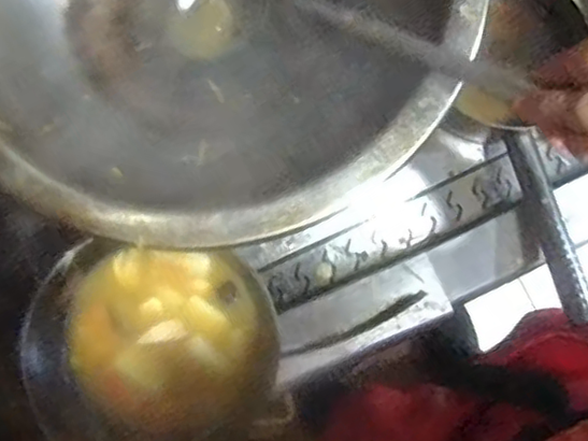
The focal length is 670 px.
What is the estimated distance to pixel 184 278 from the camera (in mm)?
604

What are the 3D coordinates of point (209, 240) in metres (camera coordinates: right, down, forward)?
(-0.072, 0.015, 0.554)

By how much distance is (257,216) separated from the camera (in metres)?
0.565

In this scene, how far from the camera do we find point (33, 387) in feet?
1.810

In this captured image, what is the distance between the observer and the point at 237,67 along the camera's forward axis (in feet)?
2.416

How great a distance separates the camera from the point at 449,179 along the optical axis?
2.662 feet

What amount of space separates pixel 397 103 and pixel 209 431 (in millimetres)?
324

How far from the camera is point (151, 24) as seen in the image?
0.737 metres

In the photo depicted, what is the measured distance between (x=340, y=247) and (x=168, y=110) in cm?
25.5

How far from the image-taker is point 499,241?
75.5cm

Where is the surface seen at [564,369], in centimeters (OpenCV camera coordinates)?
(20.2, 11.1, 53.1)

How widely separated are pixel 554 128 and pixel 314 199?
192mm

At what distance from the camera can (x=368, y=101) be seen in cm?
59.5

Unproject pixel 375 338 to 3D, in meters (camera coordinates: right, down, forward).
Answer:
(0.085, 0.124, 0.736)

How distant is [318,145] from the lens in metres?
0.598

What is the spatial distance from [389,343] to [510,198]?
0.228 metres

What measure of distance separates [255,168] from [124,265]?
0.146m
